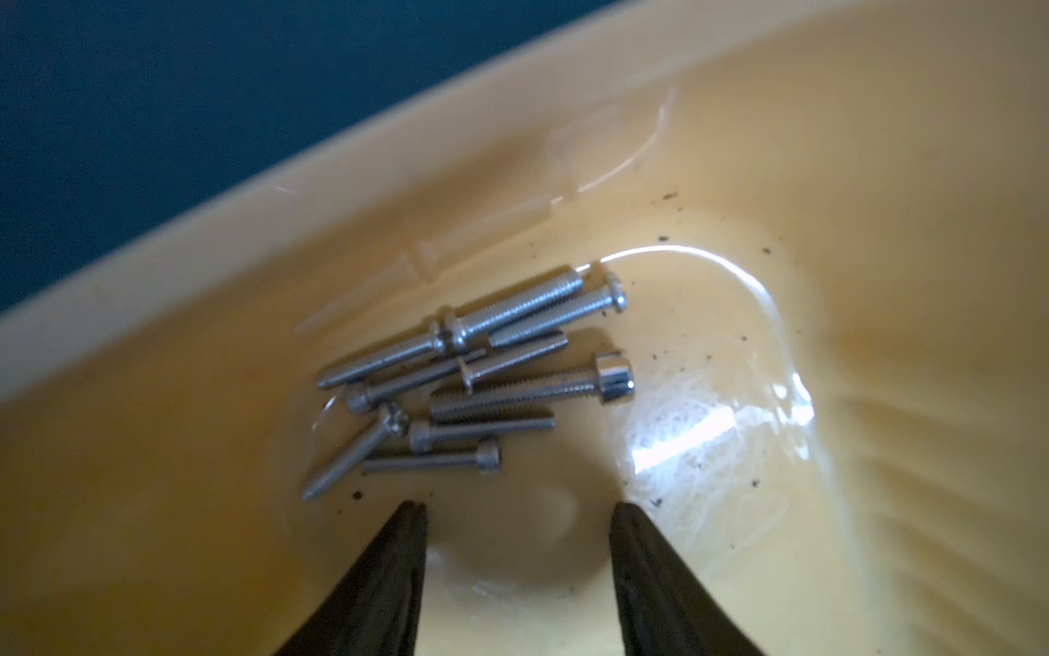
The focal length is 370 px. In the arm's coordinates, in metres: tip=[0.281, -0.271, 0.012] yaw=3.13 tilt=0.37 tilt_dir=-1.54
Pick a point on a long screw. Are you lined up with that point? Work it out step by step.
Long screw: at (475, 370)
Where the gripper would land: (520, 526)
Error right in the picture: about -0.010 m
Error up in the picture: about 0.040 m
Picture right, in the arm's axes = (cos(yaw), sin(yaw)) = (cos(3.13), sin(3.13)) = (-1.000, 0.012)
Picture up, in the arm's axes = (-sin(yaw), cos(yaw)) = (-0.012, -1.000)
Move = error right * picture right + error up * picture up = -0.010 * (-1.000, 0.012) + 0.040 * (-0.012, -1.000) = (0.010, -0.040) m
Target = tip + move = (0.281, -0.271) + (0.010, -0.040) = (0.291, -0.311) m
Distance to move = sqrt(0.010^2 + (-0.040)^2) = 0.041 m
Lined up (within 0.02 m)? 0.041 >= 0.02, so no
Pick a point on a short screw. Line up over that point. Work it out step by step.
Short screw: at (391, 425)
Where the gripper would land: (520, 526)
Error right in the picture: about -0.031 m
Error up in the picture: about 0.028 m
Picture right, in the arm's axes = (cos(yaw), sin(yaw)) = (cos(3.13), sin(3.13)) = (-1.000, 0.012)
Picture up, in the arm's axes = (-sin(yaw), cos(yaw)) = (-0.012, -1.000)
Move = error right * picture right + error up * picture up = -0.031 * (-1.000, 0.012) + 0.028 * (-0.012, -1.000) = (0.031, -0.028) m
Target = tip + move = (0.281, -0.271) + (0.031, -0.028) = (0.312, -0.299) m
Distance to move = sqrt(0.031^2 + (-0.028)^2) = 0.042 m
Lined up to begin with (within 0.02 m)? 0.042 >= 0.02, so no
